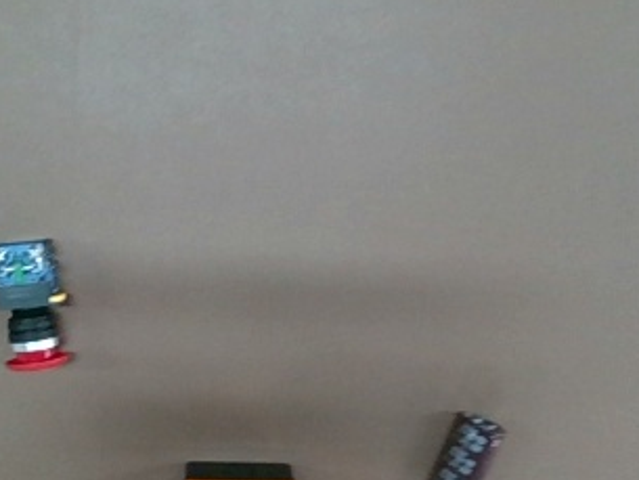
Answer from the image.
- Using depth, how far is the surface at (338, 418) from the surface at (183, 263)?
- Approximately 14.4 cm.
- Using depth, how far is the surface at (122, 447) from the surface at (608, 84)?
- Approximately 38.1 cm.
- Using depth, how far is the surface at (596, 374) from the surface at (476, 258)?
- Approximately 11.6 cm.
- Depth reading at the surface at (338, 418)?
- Around 52.9 cm.
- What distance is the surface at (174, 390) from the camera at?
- Somewhere near 51.2 cm.
